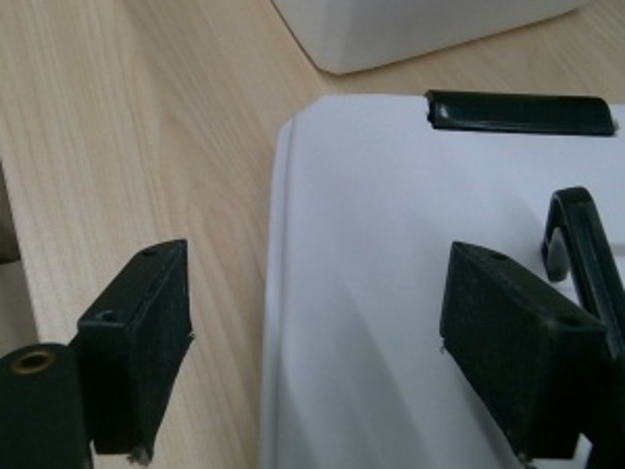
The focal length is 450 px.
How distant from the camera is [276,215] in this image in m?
0.16

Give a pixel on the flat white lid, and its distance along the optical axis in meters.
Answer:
[415, 259], 0.145 meters

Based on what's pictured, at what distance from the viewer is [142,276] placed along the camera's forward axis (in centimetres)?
8.2

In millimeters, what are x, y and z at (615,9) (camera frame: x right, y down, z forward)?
(159, -119, 254)

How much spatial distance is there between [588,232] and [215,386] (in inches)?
4.54

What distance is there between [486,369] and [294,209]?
8.1cm

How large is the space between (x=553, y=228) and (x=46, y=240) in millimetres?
167

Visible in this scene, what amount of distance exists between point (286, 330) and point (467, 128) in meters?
0.10

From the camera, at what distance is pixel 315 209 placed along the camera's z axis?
15.0 cm

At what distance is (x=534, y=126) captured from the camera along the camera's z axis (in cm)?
17.1

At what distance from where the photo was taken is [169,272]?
0.285 ft

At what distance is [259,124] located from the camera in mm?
198

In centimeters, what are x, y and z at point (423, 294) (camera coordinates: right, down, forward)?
(3.3, 1.8, 14.1)

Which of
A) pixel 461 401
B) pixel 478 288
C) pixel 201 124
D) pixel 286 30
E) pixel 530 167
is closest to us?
pixel 478 288

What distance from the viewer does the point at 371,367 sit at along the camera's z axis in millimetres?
129

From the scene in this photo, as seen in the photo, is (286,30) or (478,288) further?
(286,30)

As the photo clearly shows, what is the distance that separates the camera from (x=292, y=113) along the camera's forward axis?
0.20 metres

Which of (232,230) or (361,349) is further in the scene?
(232,230)
